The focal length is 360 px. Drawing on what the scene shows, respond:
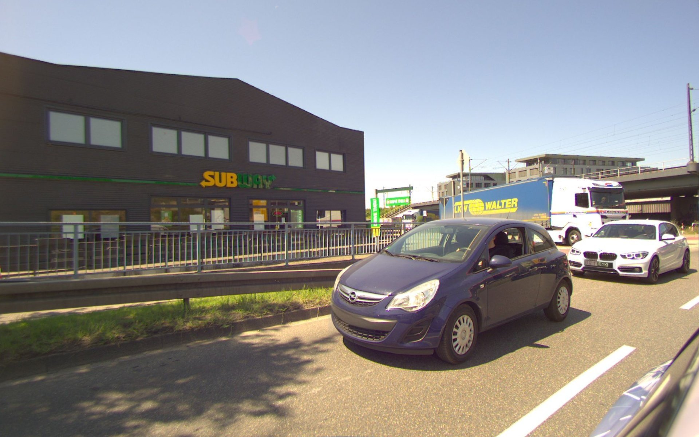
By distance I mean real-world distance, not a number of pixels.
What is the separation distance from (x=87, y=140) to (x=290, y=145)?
30.3ft

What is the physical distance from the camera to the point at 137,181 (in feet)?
47.6

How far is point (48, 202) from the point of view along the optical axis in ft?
41.5

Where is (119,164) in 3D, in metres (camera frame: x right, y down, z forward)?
(-8.82, -1.87, 14.15)

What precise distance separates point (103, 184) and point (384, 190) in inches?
497

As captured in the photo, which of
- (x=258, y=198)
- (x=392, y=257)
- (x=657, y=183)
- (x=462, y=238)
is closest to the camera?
(x=392, y=257)

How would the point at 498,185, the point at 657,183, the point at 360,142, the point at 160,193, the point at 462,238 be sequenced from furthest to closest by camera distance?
1. the point at 657,183
2. the point at 498,185
3. the point at 360,142
4. the point at 160,193
5. the point at 462,238

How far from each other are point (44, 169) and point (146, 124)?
3.82 meters

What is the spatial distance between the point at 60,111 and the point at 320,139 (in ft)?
39.8

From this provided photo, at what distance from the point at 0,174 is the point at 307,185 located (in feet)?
41.4

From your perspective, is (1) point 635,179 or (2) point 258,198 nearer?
(2) point 258,198

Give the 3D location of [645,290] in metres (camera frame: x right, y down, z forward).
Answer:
(6.06, 1.47, 7.27)

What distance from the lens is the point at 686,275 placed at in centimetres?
912

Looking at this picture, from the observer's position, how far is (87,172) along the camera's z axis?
44.1ft

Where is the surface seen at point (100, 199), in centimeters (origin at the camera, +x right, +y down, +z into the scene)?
(-923, -55, 1367)

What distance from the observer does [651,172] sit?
41930 mm

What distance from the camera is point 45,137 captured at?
1266 centimetres

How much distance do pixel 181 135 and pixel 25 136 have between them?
526cm

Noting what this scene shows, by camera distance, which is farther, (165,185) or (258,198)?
(258,198)

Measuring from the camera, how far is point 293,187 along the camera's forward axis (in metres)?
19.9

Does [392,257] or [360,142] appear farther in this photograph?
[360,142]

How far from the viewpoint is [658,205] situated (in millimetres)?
71588

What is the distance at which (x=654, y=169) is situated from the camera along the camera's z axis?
137ft
